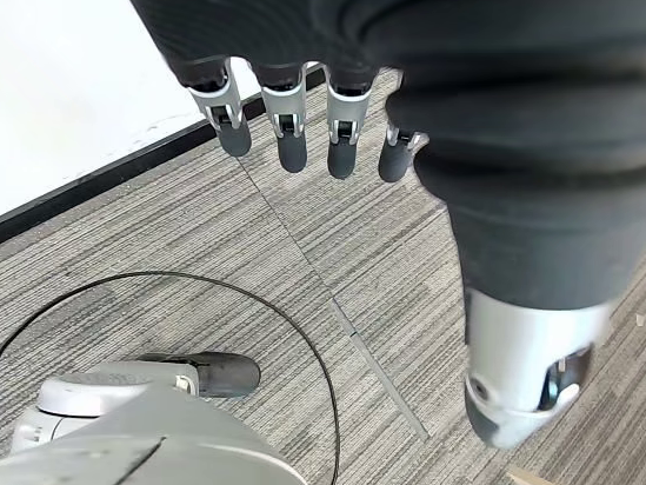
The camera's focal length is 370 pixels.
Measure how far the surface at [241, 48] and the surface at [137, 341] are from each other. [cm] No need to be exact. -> I get 56 centimetres.
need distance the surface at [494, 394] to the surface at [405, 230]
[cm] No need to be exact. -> 66 centimetres
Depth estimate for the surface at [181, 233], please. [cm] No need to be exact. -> Its depth is about 59 centimetres.
